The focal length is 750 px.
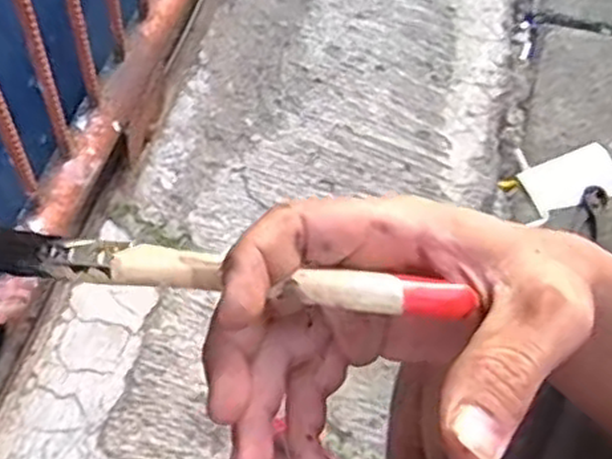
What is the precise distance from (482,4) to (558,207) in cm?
33.0

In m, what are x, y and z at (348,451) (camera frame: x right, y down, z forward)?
(0.040, 0.225, 0.797)

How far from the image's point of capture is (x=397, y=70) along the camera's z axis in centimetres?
103.9

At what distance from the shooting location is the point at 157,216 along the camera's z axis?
825 mm

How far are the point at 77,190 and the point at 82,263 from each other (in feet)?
1.43

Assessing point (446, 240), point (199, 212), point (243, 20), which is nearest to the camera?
point (446, 240)

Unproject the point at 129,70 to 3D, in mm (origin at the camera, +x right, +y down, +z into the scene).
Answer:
(-175, -157, 715)

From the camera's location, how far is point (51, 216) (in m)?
0.62

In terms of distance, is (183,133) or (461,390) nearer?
(461,390)

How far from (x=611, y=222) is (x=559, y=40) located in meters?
0.33

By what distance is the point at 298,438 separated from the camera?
0.856 feet

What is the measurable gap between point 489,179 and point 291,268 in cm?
82.6

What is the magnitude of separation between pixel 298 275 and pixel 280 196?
66.7cm

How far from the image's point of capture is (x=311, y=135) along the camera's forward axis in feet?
3.11

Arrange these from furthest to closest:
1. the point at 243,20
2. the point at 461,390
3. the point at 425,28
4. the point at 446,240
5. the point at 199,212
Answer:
the point at 425,28, the point at 243,20, the point at 199,212, the point at 446,240, the point at 461,390

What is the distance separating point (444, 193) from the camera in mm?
980

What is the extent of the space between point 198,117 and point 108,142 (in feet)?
0.78

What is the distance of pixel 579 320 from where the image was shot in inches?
9.01

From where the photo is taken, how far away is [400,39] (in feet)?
3.48

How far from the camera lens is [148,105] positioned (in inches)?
30.37

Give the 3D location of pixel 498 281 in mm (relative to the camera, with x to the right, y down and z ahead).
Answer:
(59, 16, 243)

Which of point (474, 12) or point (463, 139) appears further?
point (474, 12)
